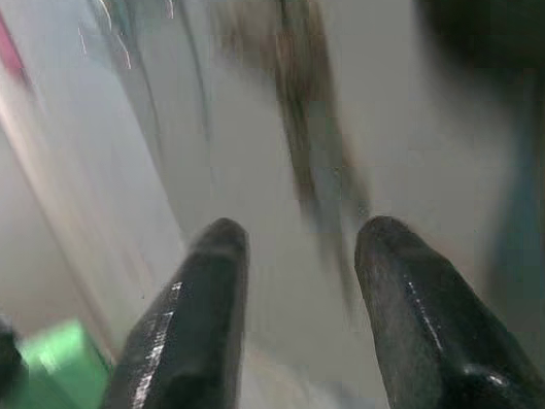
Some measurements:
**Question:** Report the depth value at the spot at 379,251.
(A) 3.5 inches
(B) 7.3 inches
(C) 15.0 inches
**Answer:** A

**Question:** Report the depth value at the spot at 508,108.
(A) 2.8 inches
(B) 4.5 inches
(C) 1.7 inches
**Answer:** A

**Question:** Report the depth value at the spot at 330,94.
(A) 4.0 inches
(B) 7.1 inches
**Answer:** A

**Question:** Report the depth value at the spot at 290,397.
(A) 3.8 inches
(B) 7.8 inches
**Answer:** B

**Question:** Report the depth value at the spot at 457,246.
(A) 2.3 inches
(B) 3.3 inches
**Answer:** B

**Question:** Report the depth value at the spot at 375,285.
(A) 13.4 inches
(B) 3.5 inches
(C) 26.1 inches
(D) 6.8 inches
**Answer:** B

